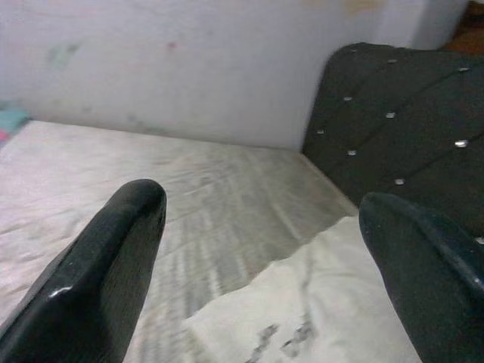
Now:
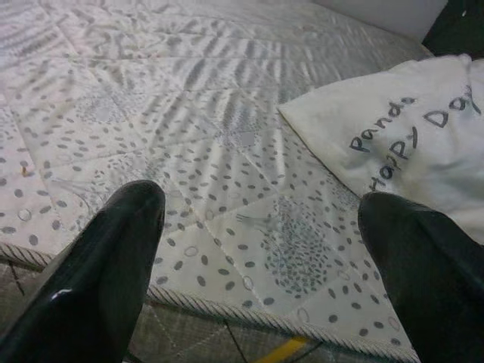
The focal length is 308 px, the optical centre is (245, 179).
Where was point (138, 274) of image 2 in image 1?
on the gripper
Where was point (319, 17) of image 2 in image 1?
[212, 159]
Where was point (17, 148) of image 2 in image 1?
out of view
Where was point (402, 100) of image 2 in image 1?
[268, 329]
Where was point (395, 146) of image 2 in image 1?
out of view
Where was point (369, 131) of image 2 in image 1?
[252, 360]
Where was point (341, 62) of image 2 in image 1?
[235, 216]
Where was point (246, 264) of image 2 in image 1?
out of view
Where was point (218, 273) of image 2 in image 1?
out of view
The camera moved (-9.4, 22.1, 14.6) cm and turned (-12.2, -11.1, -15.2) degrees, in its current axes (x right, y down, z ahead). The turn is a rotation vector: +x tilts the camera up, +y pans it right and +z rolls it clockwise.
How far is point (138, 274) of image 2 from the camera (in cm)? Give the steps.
Same point in image 1: it moves with the camera, so can't triangulate
Depth by eye ~ 7.9 cm
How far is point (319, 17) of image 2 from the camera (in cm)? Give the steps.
Same point in image 1: (212, 159)
Lens distortion: small
With the camera's turn undone = (212, 159) rotated by (12.2, 11.1, 15.2) degrees = (287, 91)
Shift in y = 91 - 17 = 74 px
Pixels from centre = 91 - 179 = -88 px
Depth = (focal length * move down - pixels from centre * move ahead) / shift = (308 * 22.1 - (-88) * 14.6) / 74 = (6806.8 - (-1284.8)) / 74 = 8091.6 / 74 = 109.3 cm
